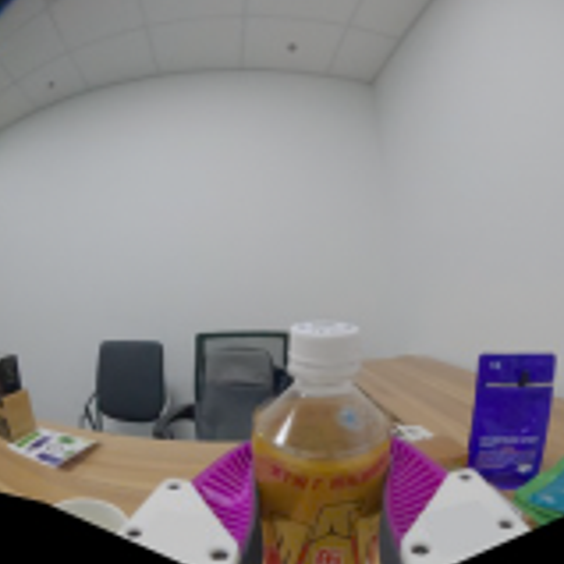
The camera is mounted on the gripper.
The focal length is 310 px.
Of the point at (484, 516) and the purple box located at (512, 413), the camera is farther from the purple box located at (512, 413).
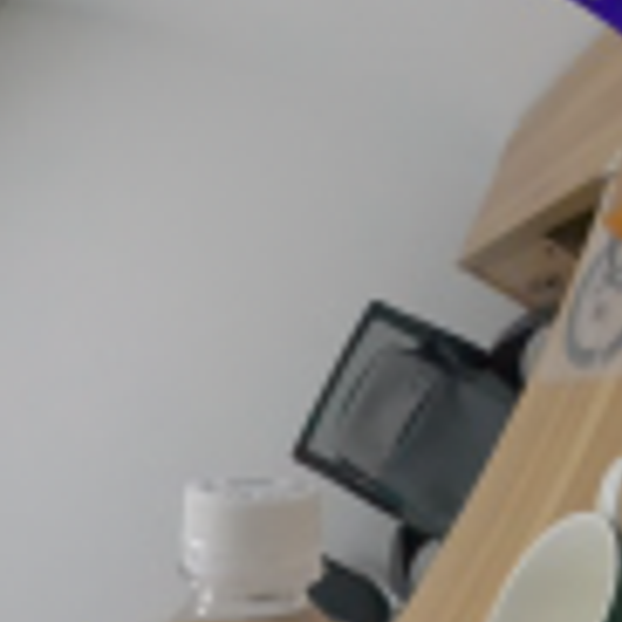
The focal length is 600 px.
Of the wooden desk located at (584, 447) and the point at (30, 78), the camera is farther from the point at (30, 78).
